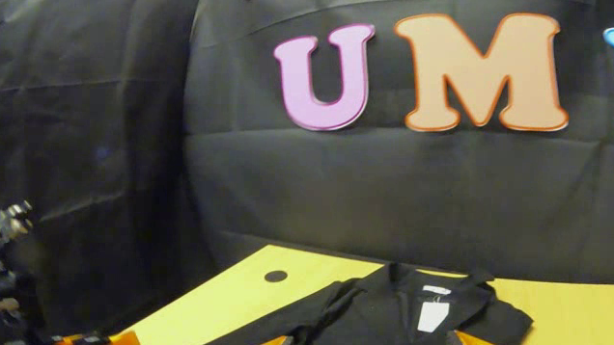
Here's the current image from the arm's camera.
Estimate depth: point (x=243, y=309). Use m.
roughly 0.536 meters
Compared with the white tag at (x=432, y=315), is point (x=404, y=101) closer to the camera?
no
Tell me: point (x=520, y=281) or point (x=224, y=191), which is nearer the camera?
point (x=520, y=281)
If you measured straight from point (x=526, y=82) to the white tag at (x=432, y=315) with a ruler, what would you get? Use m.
roughly 0.576 meters
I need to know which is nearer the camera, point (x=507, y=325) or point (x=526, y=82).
point (x=507, y=325)
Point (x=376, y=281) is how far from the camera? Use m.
roughly 0.547 meters
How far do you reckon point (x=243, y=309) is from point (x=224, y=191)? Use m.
roughly 0.571 meters
